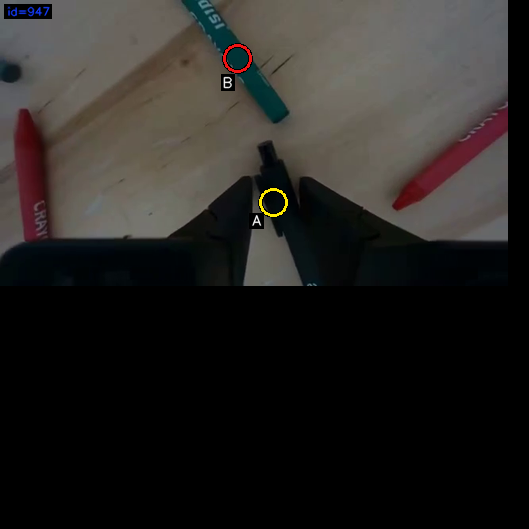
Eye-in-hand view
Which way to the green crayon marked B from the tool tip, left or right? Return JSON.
{"value": "left"}
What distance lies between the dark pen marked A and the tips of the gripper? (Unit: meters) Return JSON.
{"value_m": 0.006}
